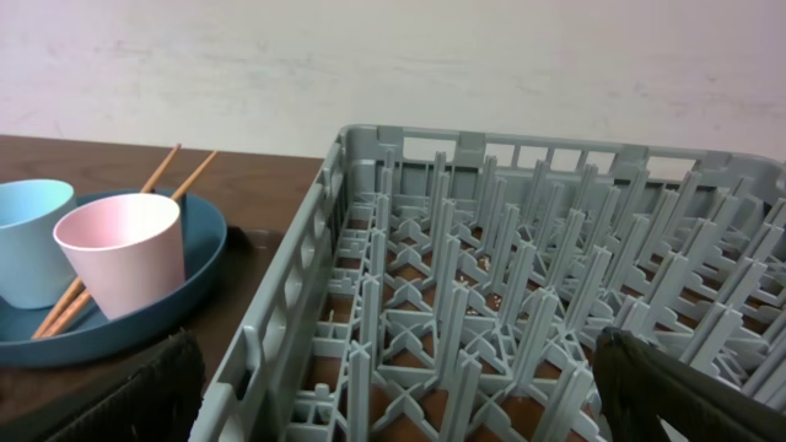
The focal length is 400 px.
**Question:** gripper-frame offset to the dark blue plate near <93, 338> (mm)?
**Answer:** left: 187 millimetres, down: 101 millimetres, forward: 122 millimetres

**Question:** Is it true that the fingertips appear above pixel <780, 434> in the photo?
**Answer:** yes

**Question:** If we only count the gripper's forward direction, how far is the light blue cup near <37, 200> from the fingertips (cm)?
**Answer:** about 21.7 centimetres

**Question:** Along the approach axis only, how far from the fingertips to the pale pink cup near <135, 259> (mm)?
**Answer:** about 155 millimetres

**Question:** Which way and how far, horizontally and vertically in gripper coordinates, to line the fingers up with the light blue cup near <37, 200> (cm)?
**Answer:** left: 28.1 centimetres, down: 4.6 centimetres

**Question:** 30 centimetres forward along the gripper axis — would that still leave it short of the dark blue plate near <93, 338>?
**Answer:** no

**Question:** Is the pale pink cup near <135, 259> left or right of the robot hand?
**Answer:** left

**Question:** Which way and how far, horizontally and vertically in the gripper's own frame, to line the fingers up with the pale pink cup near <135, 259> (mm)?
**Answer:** left: 170 millimetres, down: 63 millimetres

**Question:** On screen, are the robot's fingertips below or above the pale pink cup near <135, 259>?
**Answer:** below

